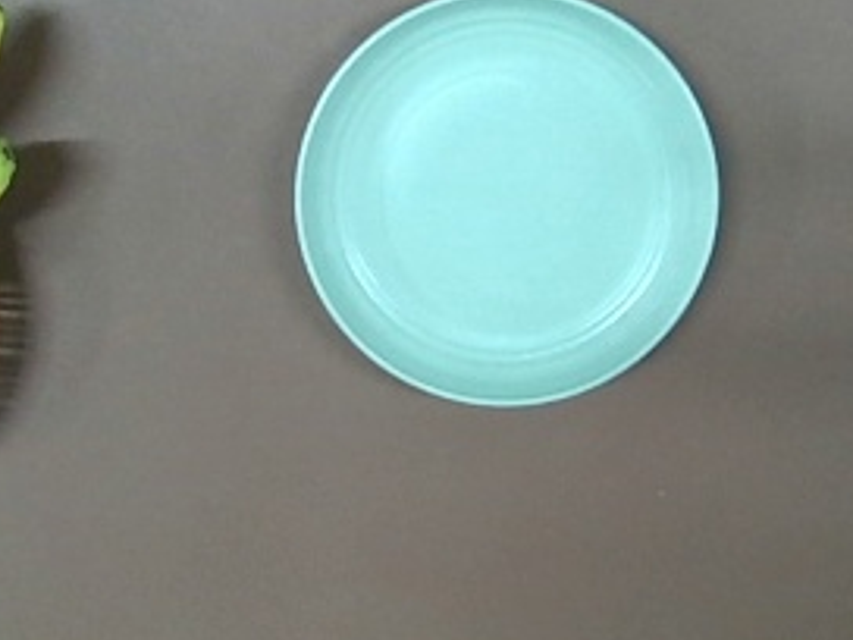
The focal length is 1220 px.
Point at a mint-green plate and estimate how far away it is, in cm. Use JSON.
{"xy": [503, 158], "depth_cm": 58.8}
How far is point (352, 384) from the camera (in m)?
0.623
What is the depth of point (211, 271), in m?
0.610
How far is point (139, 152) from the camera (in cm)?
59.5
